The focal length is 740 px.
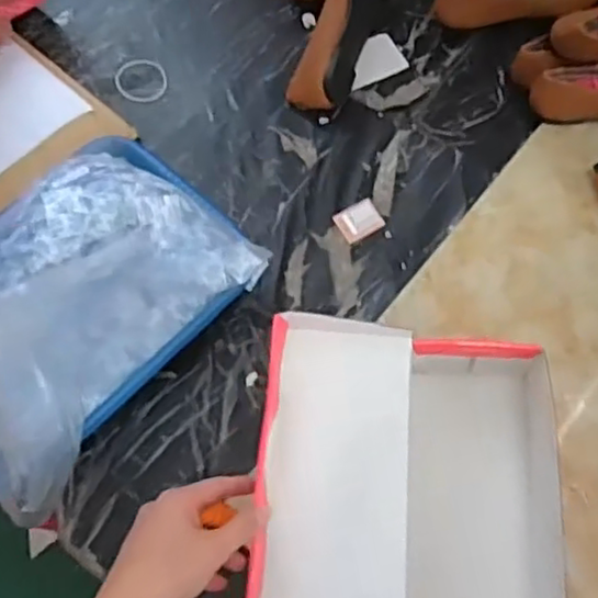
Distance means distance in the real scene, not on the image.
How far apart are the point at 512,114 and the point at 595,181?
0.132 meters

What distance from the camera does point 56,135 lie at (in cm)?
86.3

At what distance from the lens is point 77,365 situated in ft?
2.486

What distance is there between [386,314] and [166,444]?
25.2cm

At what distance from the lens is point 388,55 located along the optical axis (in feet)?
2.978

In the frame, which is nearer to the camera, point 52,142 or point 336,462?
point 336,462

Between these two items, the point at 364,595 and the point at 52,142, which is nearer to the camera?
the point at 364,595

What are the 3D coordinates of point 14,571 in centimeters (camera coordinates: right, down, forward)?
(-34.0, 32.6, 96.2)

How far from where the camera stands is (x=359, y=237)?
0.825 m

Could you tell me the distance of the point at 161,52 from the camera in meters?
0.942

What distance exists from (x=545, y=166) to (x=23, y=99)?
23.99 inches

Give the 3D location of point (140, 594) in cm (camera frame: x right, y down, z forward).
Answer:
(-9.7, 18.5, 49.4)

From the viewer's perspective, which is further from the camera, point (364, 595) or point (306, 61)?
point (306, 61)

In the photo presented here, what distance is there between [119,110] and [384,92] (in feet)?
1.070

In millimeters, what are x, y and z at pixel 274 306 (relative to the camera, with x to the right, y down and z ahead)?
(-22, 5, 790)

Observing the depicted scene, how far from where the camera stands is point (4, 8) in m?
0.898

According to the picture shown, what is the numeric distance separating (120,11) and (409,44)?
38.2 cm

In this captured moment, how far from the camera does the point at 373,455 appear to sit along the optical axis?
602 millimetres

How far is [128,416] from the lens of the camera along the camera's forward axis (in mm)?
767

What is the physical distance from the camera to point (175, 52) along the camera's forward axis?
3.086 feet
